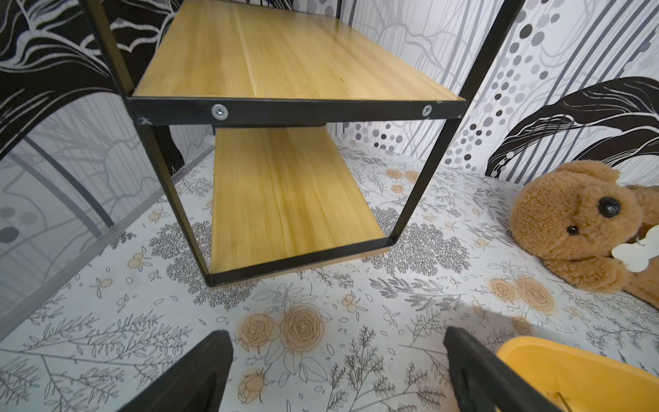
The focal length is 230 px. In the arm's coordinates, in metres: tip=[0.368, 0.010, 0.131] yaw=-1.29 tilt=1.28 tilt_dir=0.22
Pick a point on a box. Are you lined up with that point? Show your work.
Box: pixel (570, 371)
Spot straight below the gripper: (304, 399)
Gap right in the picture ≈ 0.198 m
Gap up in the picture ≈ 0.012 m
Picture right, in the arm's axes = (cos(yaw), sin(yaw)) = (cos(-1.29), sin(-1.29)) = (0.277, -0.961)
Picture up, in the arm's axes = (-sin(yaw), cos(yaw)) = (0.961, 0.277)
Move = gap right × picture right + gap up × picture up = 0.198 × (0.277, -0.961) + 0.012 × (0.961, 0.277) = (0.066, -0.187) m
New position = tip + move = (0.368, 0.010) + (0.066, -0.187) = (0.434, -0.177) m
Distance to move = √(0.066² + (-0.187)²) = 0.198 m
Lined up (within 0.02 m)? 0.198 ≥ 0.02, so no
